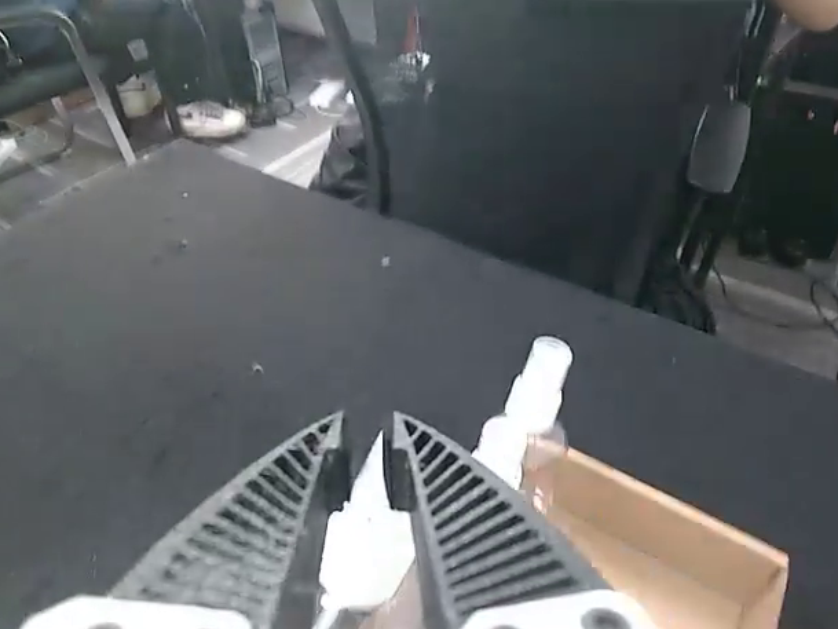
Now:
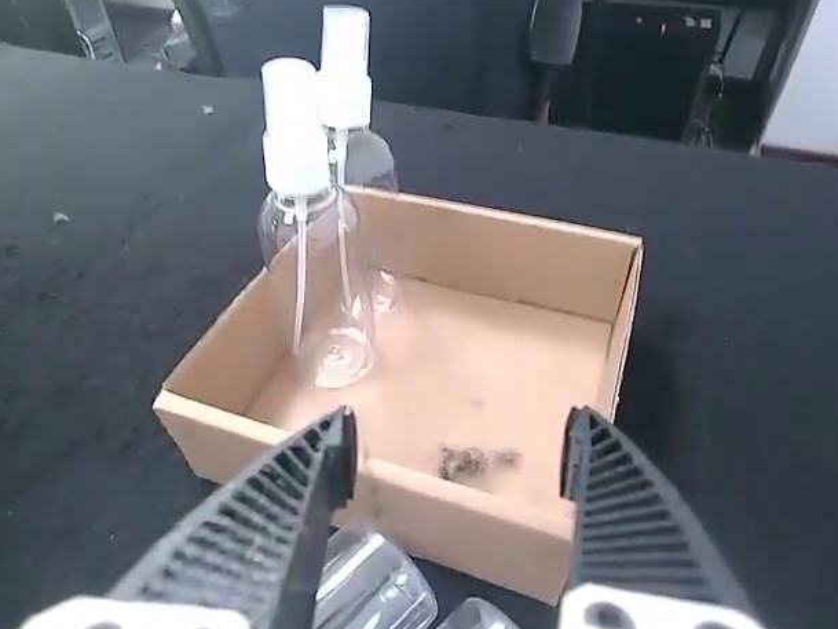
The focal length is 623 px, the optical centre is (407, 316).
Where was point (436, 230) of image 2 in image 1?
[591, 483]
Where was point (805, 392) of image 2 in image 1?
out of view
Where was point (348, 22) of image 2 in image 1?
[551, 355]
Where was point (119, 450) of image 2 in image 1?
out of view
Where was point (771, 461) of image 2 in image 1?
out of view
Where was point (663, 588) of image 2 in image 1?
on the gripper
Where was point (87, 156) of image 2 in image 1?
[281, 297]
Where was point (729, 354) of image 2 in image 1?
out of view
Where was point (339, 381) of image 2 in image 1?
hidden
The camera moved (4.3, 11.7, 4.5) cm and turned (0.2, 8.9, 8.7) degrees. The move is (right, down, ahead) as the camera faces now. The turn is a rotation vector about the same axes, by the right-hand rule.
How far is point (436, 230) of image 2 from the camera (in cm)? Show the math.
Match in image 1: (591, 483)
Lens distortion: small
Without the rotation = (591, 483) rotated by (-0.2, -8.9, -8.7) degrees = (512, 458)
Shift in y = 458 − 230 = 228 px
Pixels from centre = 458 − 316 = 142 px
Depth = (focal length × move down − pixels from centre × move ahead) ÷ shift = (623 × 11.7 − 142 × 4.5) ÷ 228 = (7289.1 − 639) ÷ 228 = 6650.1 ÷ 228 = 29.2 cm
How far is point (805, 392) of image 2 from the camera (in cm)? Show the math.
Match in image 1: out of view, so can't triangulate
Depth by eye ≈ 26.5 cm
